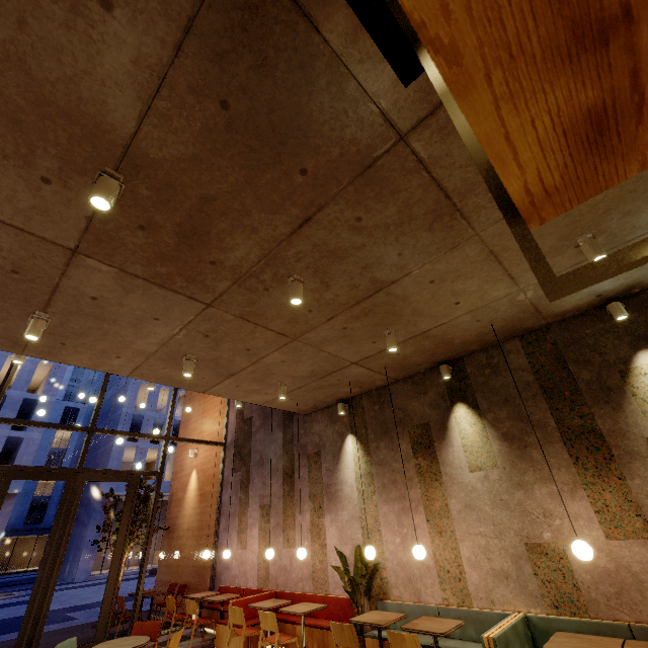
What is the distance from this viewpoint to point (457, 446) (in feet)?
19.1

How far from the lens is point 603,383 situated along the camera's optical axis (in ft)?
15.4

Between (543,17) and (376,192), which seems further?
(376,192)

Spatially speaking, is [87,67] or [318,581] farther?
[318,581]

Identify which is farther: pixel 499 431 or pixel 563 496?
pixel 499 431

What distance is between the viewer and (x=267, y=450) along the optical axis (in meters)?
9.48

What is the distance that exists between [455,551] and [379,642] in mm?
1736

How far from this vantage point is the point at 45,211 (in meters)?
2.92

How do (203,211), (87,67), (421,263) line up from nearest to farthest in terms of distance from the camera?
(87,67), (203,211), (421,263)

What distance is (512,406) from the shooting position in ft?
17.8

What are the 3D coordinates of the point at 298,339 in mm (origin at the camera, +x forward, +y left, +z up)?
(5254, 419, -254)

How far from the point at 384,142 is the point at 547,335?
4.60m

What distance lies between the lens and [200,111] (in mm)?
2320

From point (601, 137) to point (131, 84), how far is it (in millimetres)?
2692

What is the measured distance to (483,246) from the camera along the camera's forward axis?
3707mm

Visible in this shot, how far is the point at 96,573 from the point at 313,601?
3268 centimetres

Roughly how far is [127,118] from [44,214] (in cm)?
137

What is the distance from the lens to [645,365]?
445 centimetres

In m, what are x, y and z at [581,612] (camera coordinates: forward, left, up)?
(4.11, -3.27, -3.65)

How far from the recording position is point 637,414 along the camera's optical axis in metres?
4.35

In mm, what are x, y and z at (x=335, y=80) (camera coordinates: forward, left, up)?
(2213, -80, 1663)

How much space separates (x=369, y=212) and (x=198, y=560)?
11.7 metres

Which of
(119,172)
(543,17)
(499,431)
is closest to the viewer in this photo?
(543,17)
